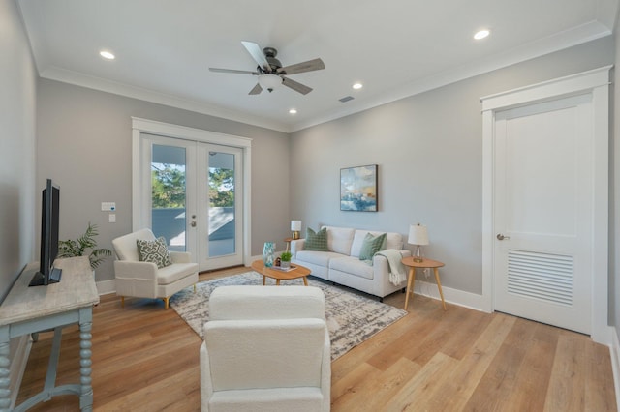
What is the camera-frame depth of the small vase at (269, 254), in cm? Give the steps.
Opposite edges: (268, 241), (268, 267)
Actual span across the view ≈ 33.3 cm
Apparent span = 267 - 241 = 26 px
Focal length ≈ 260 px
Distance from the camera = focal length · actual span / apparent span = 260 · 33.3 / 26 = 333.0 cm
